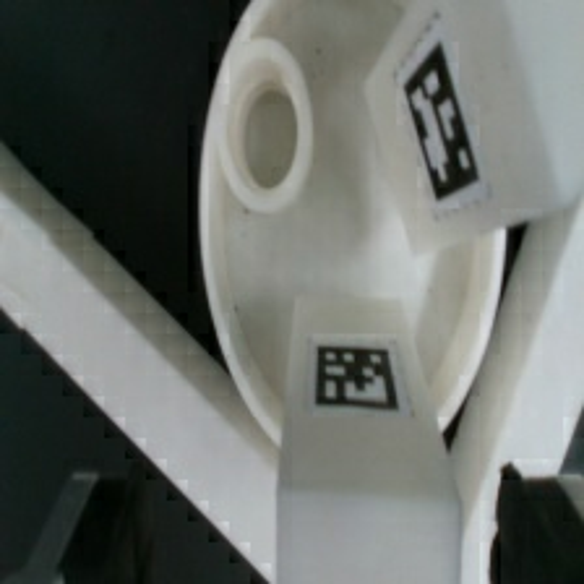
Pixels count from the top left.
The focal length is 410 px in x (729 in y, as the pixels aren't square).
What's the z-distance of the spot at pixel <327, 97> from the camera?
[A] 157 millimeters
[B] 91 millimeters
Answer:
A
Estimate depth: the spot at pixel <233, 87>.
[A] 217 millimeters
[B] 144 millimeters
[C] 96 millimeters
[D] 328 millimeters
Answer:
B
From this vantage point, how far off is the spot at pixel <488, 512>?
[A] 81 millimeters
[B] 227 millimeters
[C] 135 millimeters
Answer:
C
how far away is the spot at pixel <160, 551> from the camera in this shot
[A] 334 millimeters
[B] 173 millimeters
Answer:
B
